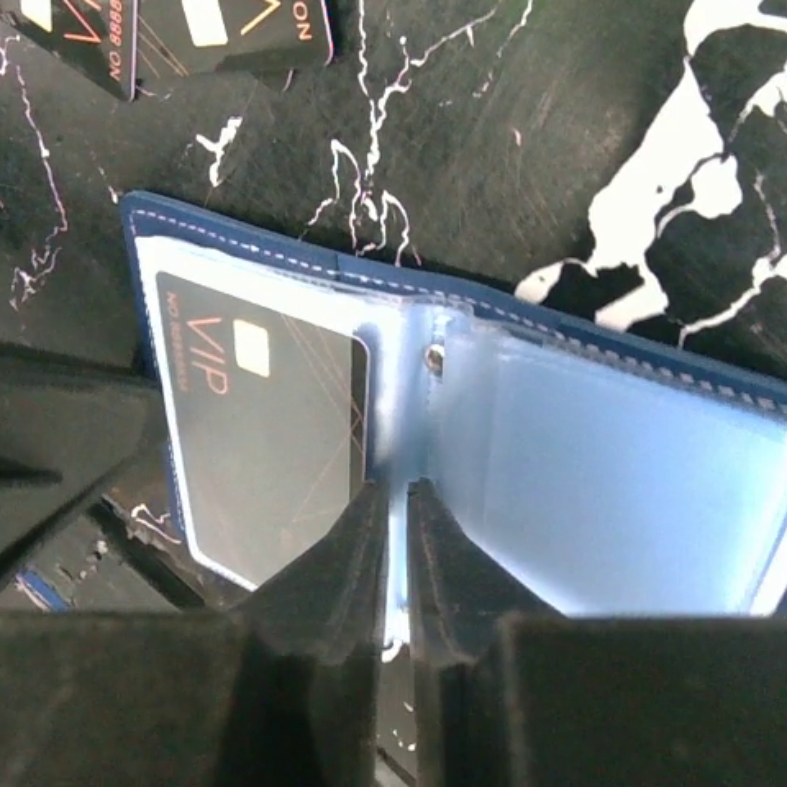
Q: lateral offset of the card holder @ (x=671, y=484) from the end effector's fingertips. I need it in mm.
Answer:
right 47
